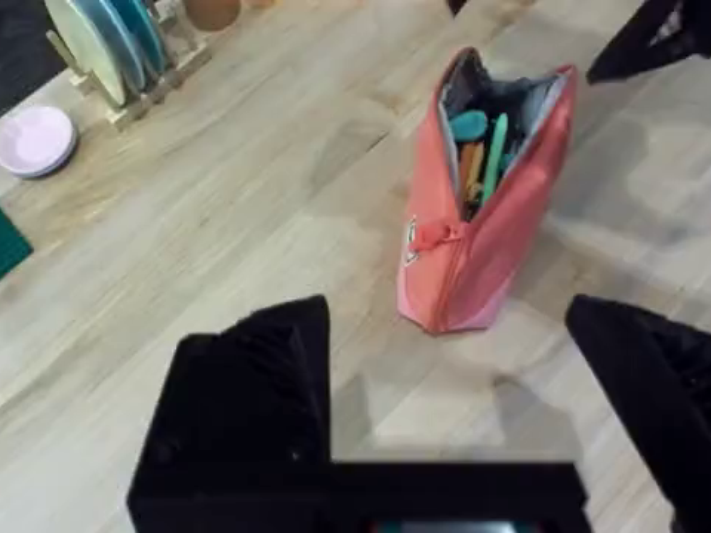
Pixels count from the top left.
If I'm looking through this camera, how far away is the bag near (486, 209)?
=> 37.3 cm.
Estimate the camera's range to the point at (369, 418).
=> 41.4 cm.
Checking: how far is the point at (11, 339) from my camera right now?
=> 45.7 cm.
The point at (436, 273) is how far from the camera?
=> 37.6 cm.
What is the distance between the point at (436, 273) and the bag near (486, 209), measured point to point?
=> 5.5 cm.
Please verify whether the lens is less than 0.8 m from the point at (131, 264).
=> Yes.
